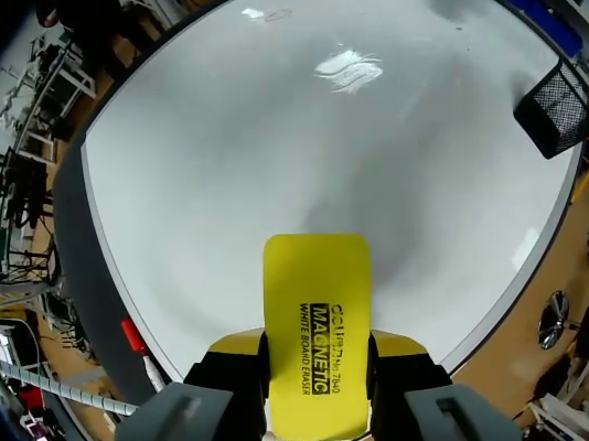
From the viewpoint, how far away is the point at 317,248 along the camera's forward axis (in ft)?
0.336

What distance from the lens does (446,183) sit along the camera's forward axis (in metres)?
0.162

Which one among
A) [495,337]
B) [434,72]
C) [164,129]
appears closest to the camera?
[495,337]

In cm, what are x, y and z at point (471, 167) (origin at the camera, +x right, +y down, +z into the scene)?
(15.5, -5.1, 15.9)

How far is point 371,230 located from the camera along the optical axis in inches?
6.65

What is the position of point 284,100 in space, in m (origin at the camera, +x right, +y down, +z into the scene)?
(-0.012, -0.114, 0.201)

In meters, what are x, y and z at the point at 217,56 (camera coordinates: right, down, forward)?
(-0.104, -0.210, 0.233)

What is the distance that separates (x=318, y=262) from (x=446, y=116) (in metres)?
0.190

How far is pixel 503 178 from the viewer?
0.494 feet

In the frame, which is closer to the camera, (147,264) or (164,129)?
(147,264)

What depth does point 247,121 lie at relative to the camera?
0.204 m

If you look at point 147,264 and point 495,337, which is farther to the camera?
point 147,264

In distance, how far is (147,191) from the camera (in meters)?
0.218

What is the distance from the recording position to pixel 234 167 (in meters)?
0.199

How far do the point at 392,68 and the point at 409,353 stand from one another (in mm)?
245

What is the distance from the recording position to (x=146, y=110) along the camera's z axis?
24.4 centimetres

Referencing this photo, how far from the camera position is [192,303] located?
0.188 meters

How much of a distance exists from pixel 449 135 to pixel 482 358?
0.217m

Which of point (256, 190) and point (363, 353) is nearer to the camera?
point (363, 353)

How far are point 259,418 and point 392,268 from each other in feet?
0.450

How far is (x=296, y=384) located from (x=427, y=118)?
0.225 metres

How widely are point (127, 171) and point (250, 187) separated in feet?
0.594

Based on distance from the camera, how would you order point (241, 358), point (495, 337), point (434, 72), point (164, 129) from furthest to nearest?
point (164, 129) > point (434, 72) > point (495, 337) > point (241, 358)
